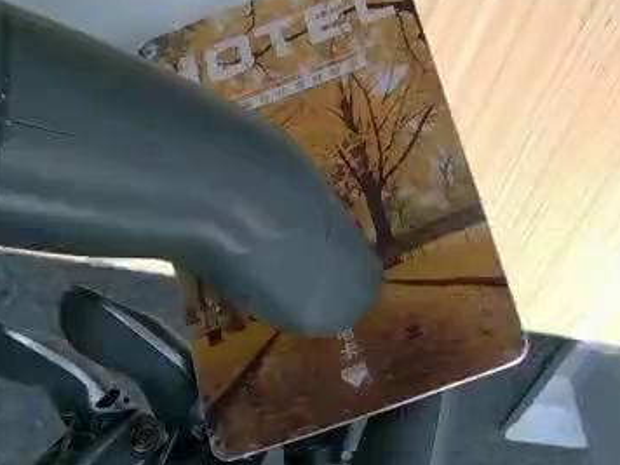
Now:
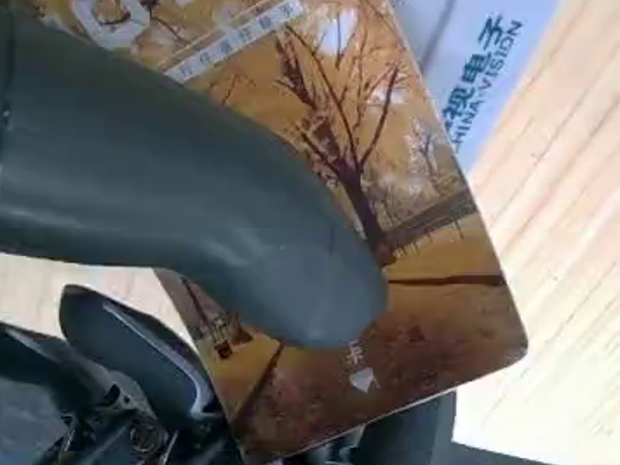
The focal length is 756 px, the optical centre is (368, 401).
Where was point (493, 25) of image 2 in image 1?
out of view
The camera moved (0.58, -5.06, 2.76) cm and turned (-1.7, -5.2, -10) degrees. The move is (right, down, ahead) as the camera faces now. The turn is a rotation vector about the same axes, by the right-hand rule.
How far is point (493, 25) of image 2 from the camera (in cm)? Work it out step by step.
Match in image 1: out of view, so can't triangulate
Depth ≈ 12.0 cm
